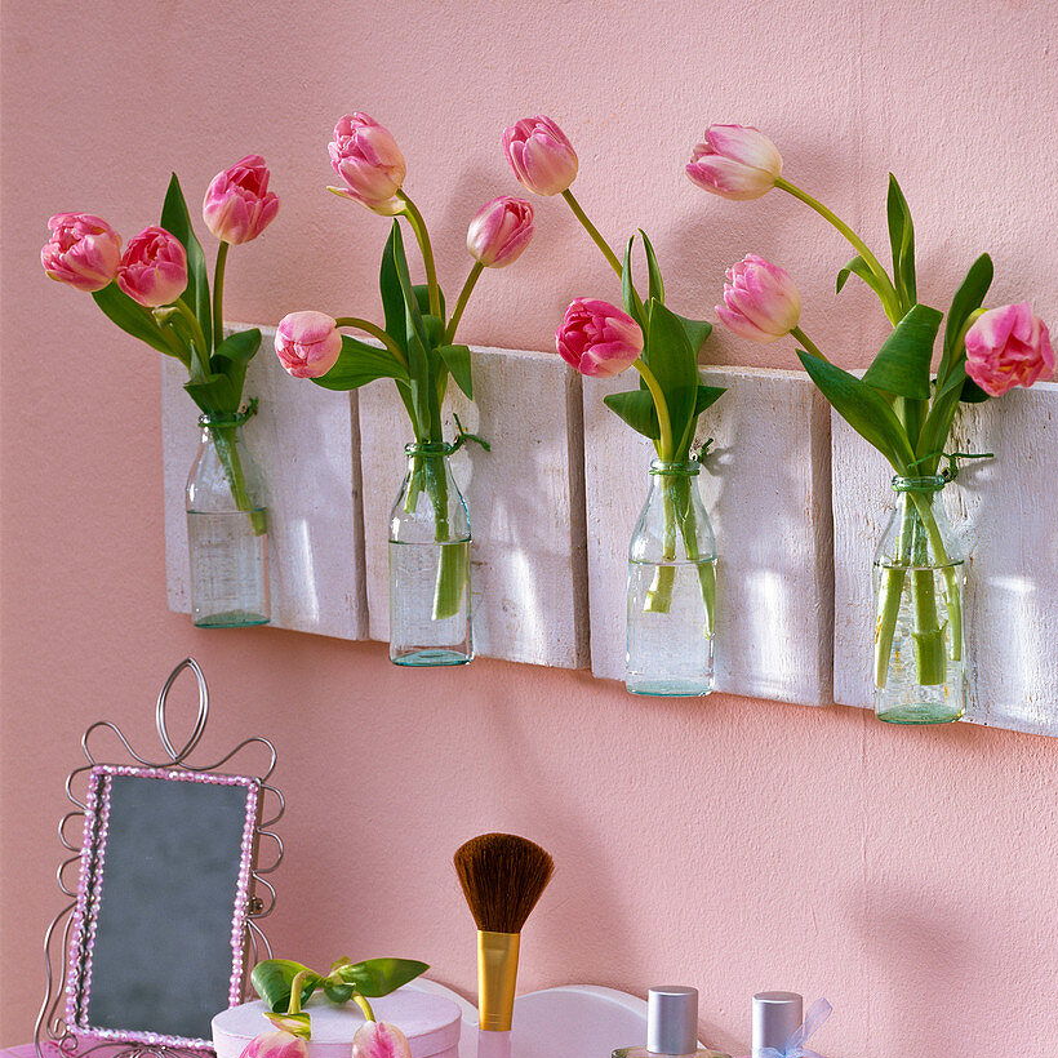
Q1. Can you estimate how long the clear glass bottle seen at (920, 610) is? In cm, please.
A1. Around 12.0 centimetres, longest side.

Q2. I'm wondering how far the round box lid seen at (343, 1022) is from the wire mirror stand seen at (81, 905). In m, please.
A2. I get 0.232 metres.

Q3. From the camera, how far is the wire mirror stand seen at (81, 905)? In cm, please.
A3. 176.7 centimetres.

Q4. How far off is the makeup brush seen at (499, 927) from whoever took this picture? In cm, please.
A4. Roughly 159.4 centimetres from the viewpoint.

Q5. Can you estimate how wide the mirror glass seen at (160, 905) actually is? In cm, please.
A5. Just about 10.0 centimetres.

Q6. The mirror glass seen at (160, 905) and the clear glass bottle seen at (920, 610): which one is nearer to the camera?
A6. The clear glass bottle sits closer.

